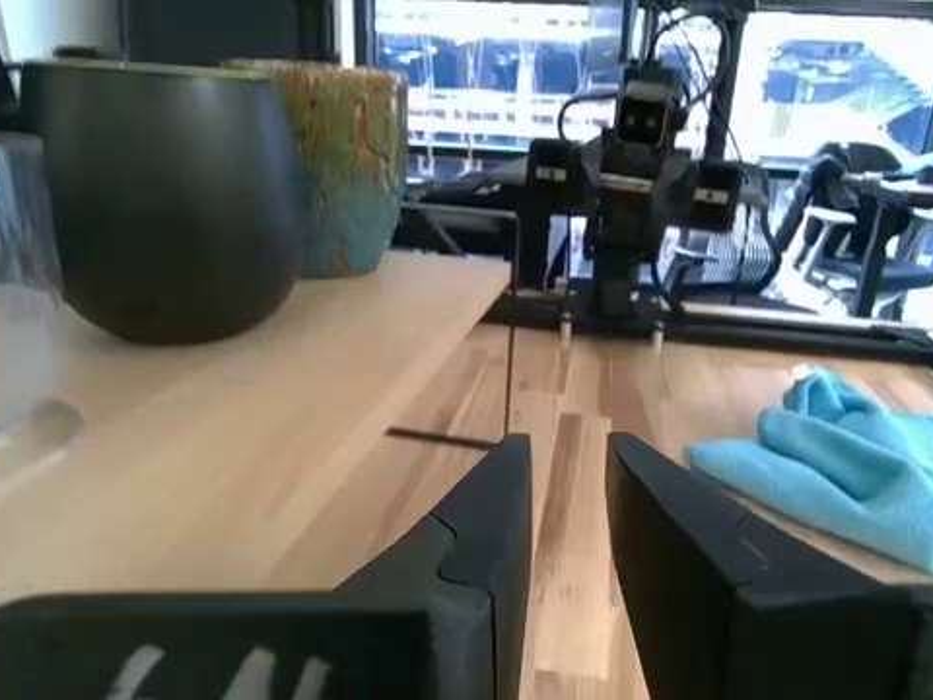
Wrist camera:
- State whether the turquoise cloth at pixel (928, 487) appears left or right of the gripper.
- Right
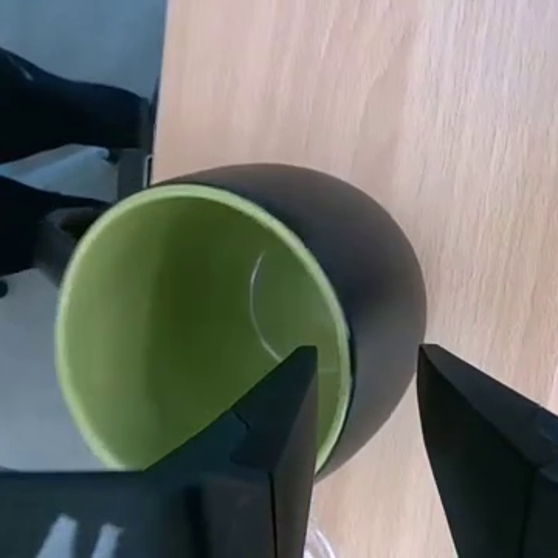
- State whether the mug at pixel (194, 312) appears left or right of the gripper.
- Left
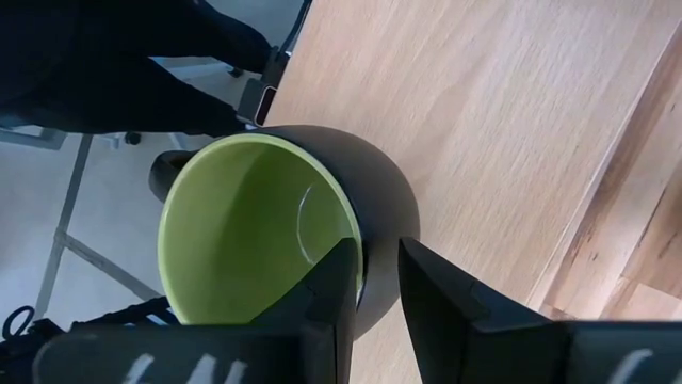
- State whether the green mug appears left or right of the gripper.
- Left
